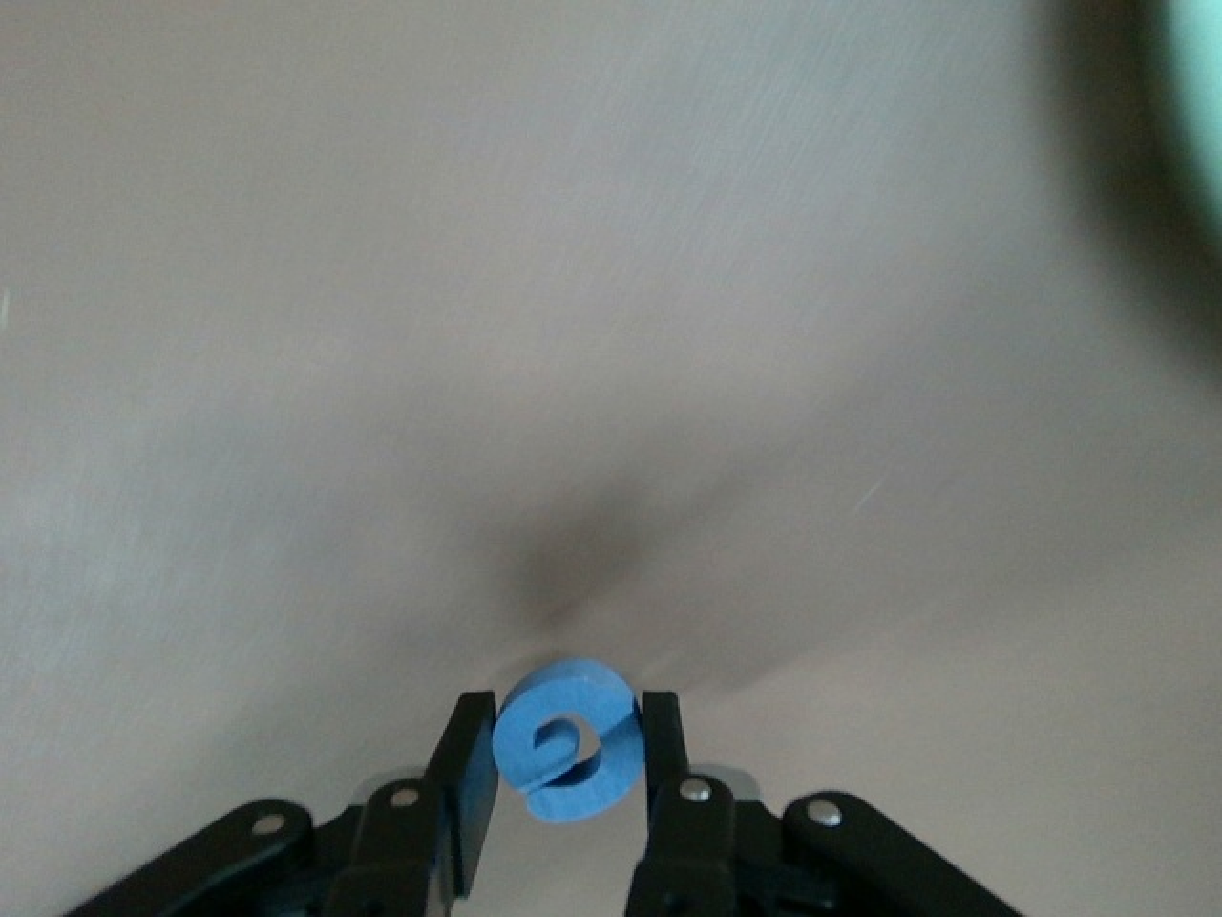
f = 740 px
Please work out how wide the small blue curled letter is. In centimeters, please. A rough figure will do. Tell me briefly.
Answer:
Width-wise, the small blue curled letter comes in at 3 cm.
Checking: how far is the small blue curled letter from my camera right now? In centimeters, please. A rough figure will do. Tell me briefly.
Answer:
From the viewpoint of this photo, the small blue curled letter is 15 cm away.
